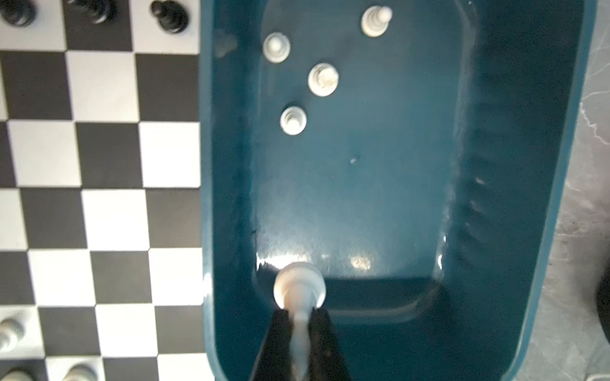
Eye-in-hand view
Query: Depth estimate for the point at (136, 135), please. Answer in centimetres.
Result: approximately 17.2 centimetres
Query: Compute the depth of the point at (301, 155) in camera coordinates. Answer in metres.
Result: approximately 0.198 metres
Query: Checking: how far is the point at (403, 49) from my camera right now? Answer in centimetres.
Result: approximately 18.2 centimetres
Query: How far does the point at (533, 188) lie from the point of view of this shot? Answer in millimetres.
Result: approximately 156 millimetres
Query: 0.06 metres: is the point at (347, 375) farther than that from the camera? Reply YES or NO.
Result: YES
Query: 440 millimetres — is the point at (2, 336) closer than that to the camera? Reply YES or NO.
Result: YES
